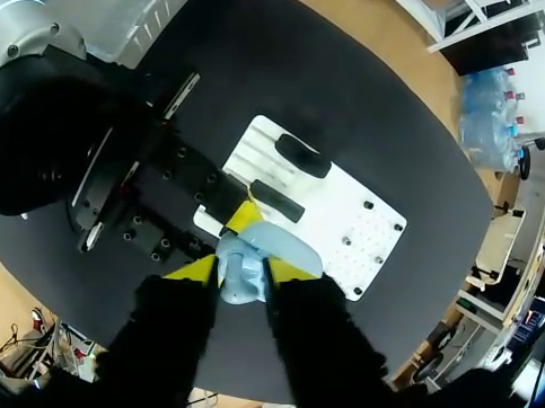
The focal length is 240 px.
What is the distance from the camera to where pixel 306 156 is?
266 mm

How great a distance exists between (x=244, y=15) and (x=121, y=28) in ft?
0.581

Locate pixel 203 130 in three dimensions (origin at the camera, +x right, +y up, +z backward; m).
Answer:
(-0.082, 0.088, -0.267)

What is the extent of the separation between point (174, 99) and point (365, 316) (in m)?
0.451

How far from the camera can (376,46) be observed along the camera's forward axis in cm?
104.2

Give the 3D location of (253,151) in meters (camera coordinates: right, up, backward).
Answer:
(-0.023, 0.062, -0.278)

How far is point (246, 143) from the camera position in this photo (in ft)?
0.900

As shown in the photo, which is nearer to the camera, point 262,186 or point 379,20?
point 262,186

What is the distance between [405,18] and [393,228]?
62.37 inches

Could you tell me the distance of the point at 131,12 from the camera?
208 mm

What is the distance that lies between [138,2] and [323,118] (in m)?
0.321

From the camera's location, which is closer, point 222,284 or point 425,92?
point 222,284

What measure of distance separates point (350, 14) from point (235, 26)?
120.5cm

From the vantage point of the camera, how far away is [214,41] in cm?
24.5

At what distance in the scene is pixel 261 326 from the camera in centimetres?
34.5

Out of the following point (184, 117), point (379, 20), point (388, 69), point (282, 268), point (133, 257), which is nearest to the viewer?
point (282, 268)

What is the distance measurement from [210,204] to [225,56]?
230mm

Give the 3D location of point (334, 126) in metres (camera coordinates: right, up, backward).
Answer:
(0.085, 0.102, -0.303)

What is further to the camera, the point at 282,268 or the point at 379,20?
the point at 379,20

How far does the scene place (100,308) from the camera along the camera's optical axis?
28.3 cm

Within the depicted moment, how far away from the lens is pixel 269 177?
28.9 cm

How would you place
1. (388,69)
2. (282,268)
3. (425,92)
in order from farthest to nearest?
(425,92)
(388,69)
(282,268)

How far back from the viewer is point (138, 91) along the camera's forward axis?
0.238m
